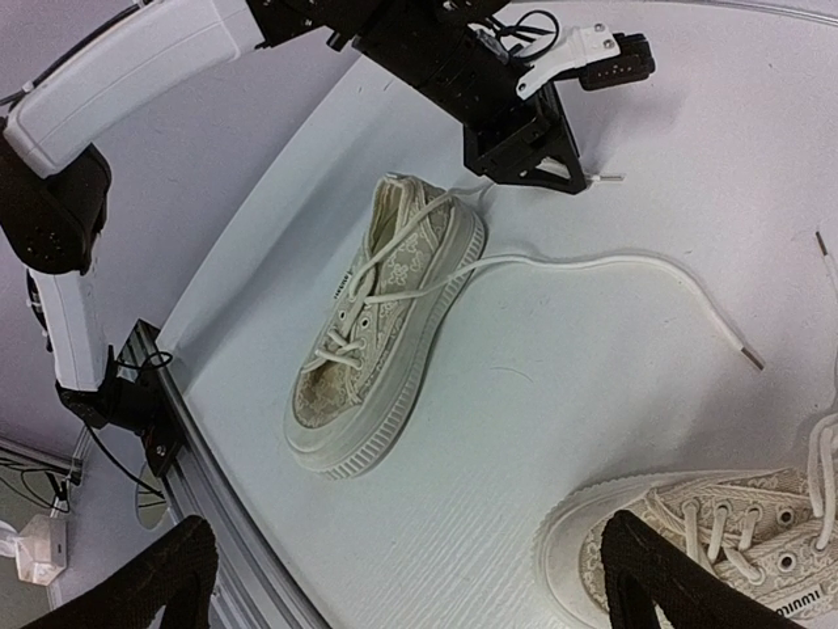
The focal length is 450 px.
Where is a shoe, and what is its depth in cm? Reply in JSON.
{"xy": [356, 387], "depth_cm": 31.2}
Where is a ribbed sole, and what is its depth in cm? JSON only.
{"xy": [376, 446], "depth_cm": 32.2}
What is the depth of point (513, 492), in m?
0.269
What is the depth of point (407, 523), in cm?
29.9
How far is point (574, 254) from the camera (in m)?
0.318
